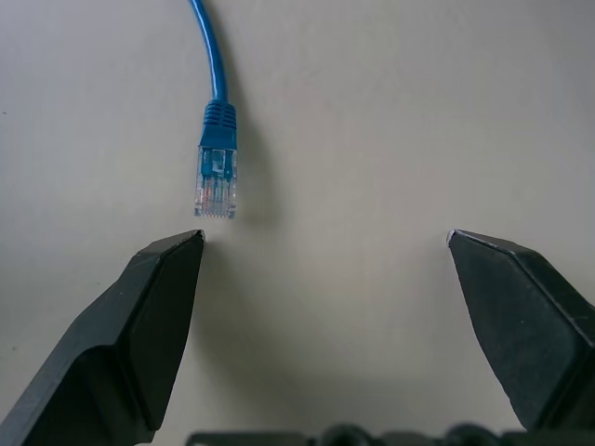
Prompt: At what distance from the camera does point (188, 26) appear? Tell me briefly.
Response: The depth is 4.8 inches.

Prompt: Is point (215, 318) nearer than 1.8 inches to the camera or not? Write 1 for yes and 0 for no.
Response: 0

Prompt: Compute the depth of point (240, 96) in camera coordinates. Tell me briefly.
Response: That's 4.6 inches.

Prompt: Is point (276, 269) set back farther from the camera than point (307, 37)? Write 1 for yes and 0 for no.
Response: 0

Prompt: Compute the depth of point (391, 299) in camera coordinates. Tell me briefly.
Response: Roughly 4.0 inches from the viewpoint.

Prompt: How far away does point (172, 174) sit from the point where this was shot? Tell me briefly.
Response: The camera is 4.2 inches from point (172, 174).

